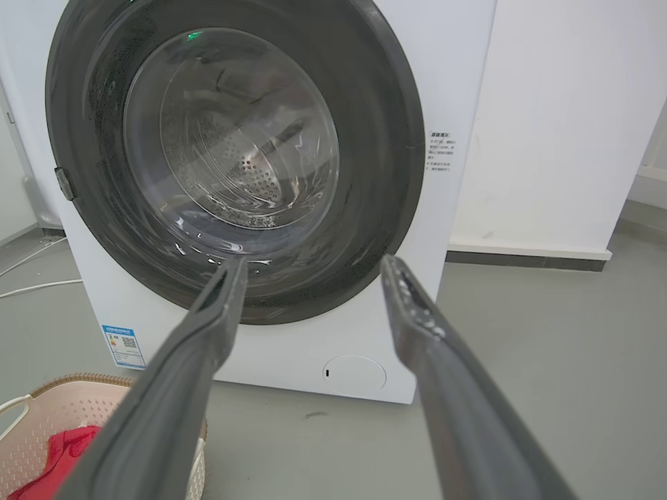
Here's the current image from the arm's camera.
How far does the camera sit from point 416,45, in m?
About 0.370 metres.
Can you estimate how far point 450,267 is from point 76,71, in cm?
About 109.4 centimetres.
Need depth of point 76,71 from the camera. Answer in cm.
About 38.3 centimetres.
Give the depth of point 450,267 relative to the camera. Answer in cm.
About 117.5 centimetres.
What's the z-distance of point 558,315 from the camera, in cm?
About 96.4 centimetres.
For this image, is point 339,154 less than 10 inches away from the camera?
No.
